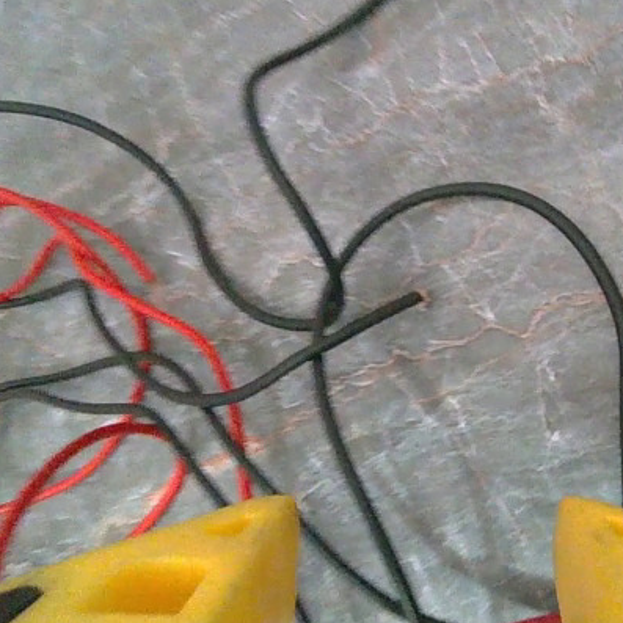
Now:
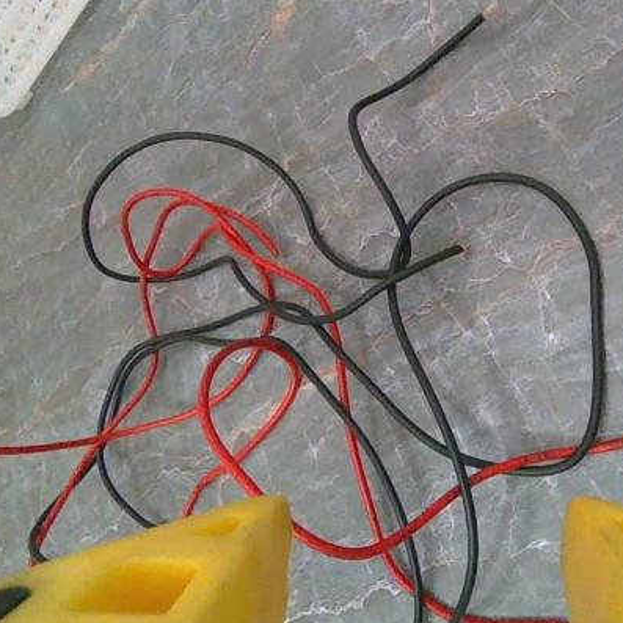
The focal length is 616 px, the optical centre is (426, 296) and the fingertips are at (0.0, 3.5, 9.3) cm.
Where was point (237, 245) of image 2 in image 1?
[89, 268]
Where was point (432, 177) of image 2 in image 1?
[376, 182]
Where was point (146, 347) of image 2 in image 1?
out of view
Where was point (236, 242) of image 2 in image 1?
[87, 263]
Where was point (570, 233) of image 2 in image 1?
[587, 282]
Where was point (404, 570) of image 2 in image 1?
out of view
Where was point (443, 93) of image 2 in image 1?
[391, 53]
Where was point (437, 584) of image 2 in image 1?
out of view
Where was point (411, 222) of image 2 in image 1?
[346, 248]
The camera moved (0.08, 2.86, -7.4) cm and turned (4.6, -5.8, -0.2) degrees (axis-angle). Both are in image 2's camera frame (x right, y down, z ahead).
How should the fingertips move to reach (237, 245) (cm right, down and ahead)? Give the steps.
Same point in image 1: (89, 268)
Lens distortion: small
With the camera's turn undone = (89, 268) rotated by (-4.6, 5.8, 0.2) degrees = (166, 317)
Disparity in y = 317 - 245 = 72 px
Pixels from centre = 317 - 296 = 21 px
Depth = (focal length * move down - pixels from centre * move ahead) / disparity = (616 * 2.86 - 21 * (-7.4)) / 72 = (1761.76 - (-155.4)) / 72 = 1917.16 / 72 = 26.6 cm
Right of the camera = (x - centre x) * depth / focal length = (237 - 426) * 26.6 / 616 = -8.2 cm
Down from the camera = (y - centre y) * depth / focal length = (245 - 296) * 26.6 / 616 = -2.2 cm
From the fingertips = (right, down, depth) - fingertips = (-8.2, -2.2, 26.6) - (0.0, 3.5, 9.3) = (-8.2, -5.7, 17.3) cm
Between the fingers? no
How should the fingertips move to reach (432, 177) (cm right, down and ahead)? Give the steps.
Same point in image 1: (376, 182)
Lens distortion: small
With the camera's turn undone = (376, 182) rotated by (-4.6, 5.8, 0.2) degrees = (439, 233)
Disparity in y = 233 - 177 = 56 px
Pixels from centre = 233 - 296 = -63 px
Depth = (focal length * move down - pixels from centre * move ahead) / disparity = (616 * 2.86 - (-63) * (-7.4)) / 56 = (1761.76 - 466.2) / 56 = 1295.56 / 56 = 23.1 cm
Right of the camera = (x - centre x) * depth / focal length = (432 - 426) * 23.1 / 616 = 0.2 cm
Down from the camera = (y - centre y) * depth / focal length = (177 - 296) * 23.1 / 616 = -4.5 cm
From the fingertips = (right, down, depth) - fingertips = (0.2, -4.5, 23.1) - (0.0, 3.5, 9.3) = (0.2, -8.0, 13.8) cm
Between the fingers? no
